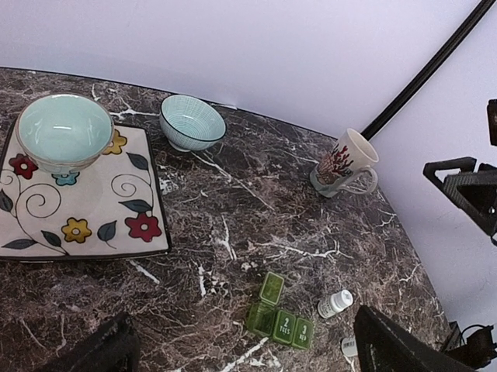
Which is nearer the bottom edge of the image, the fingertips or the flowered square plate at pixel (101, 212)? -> the fingertips
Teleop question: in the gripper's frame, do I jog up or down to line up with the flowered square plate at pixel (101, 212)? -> down
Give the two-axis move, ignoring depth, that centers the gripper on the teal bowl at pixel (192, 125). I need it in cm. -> 8.8 cm to the left, 0.5 cm up
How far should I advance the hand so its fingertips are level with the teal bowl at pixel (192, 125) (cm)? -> ~37.6 cm
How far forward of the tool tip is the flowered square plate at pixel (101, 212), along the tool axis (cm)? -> ~18.0 cm
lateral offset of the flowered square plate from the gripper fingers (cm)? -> 16.7 cm to the left
